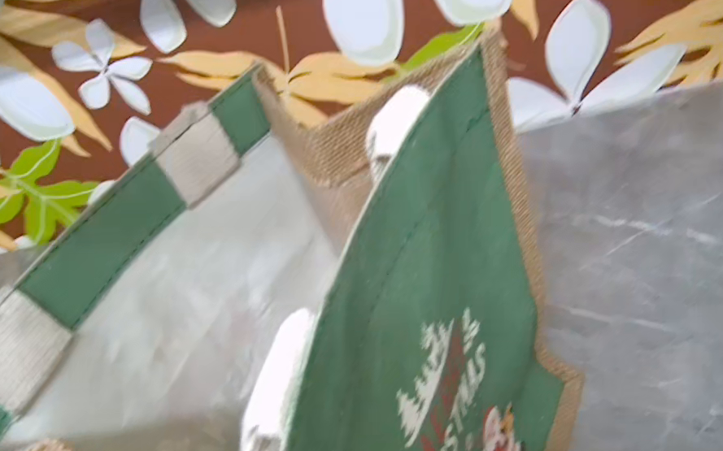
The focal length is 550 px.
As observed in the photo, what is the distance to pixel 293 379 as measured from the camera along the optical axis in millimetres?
139

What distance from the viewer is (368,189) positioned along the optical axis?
0.278 meters

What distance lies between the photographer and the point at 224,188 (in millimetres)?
313

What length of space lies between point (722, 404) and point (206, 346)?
12.77 inches

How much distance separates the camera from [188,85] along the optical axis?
65.4cm

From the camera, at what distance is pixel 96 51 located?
0.640 meters

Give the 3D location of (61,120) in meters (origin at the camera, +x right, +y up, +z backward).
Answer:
(-0.343, 0.106, -0.689)

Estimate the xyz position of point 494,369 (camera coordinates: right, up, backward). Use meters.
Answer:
(0.078, -0.078, -0.303)

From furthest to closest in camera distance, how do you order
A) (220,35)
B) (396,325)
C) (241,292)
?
(220,35), (241,292), (396,325)

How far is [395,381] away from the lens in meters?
0.199

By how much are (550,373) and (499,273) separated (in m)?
0.115

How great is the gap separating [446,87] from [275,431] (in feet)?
0.523

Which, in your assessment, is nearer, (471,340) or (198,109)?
(471,340)

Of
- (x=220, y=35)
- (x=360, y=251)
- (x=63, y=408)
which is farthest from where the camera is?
(x=220, y=35)

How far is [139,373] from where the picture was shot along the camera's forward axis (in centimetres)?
26.8

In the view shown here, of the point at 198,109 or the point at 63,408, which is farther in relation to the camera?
the point at 198,109

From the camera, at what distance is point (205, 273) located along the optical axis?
0.309 metres

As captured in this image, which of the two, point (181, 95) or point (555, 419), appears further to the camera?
point (181, 95)

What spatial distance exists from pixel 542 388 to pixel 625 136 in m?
0.308

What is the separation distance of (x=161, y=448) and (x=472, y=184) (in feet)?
0.650

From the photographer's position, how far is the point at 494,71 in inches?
10.46

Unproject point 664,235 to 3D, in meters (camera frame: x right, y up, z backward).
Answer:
(0.256, -0.009, -0.447)

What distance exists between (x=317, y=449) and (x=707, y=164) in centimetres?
49.2
